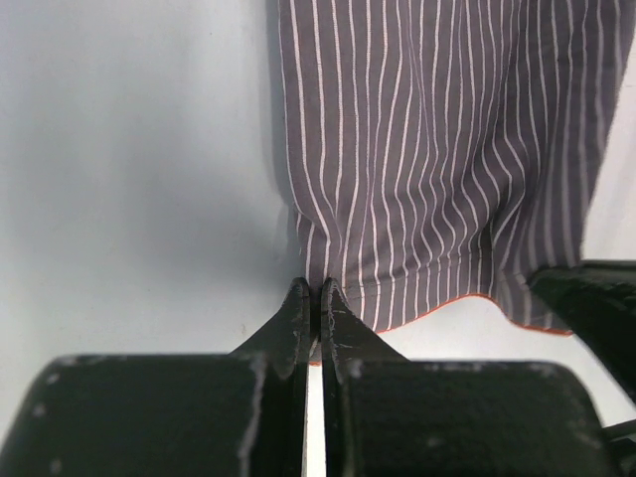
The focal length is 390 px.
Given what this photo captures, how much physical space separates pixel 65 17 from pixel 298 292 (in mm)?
99

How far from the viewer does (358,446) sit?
0.03 m

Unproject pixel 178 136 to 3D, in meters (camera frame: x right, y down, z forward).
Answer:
(-0.043, -0.033, 0.119)

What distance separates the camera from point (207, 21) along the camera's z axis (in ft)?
0.38

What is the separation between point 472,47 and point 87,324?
17.2cm

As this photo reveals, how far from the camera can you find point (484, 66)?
0.16m

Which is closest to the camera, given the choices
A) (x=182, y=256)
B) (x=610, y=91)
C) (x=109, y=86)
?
(x=109, y=86)

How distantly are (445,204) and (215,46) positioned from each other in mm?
111

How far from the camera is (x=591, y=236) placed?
232mm

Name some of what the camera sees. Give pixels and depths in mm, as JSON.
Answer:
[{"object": "striped cloth", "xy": [436, 150], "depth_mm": 158}]

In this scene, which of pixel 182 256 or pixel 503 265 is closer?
pixel 182 256

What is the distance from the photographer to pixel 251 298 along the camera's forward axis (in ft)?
0.47

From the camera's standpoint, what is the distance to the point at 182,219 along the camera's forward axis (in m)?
0.12

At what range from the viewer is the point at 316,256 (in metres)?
0.14

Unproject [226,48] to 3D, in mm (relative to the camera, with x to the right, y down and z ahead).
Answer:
(-28, -61, 119)

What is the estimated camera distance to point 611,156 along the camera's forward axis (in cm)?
22.3

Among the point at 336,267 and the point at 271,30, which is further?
the point at 336,267

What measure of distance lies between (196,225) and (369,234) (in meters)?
0.07
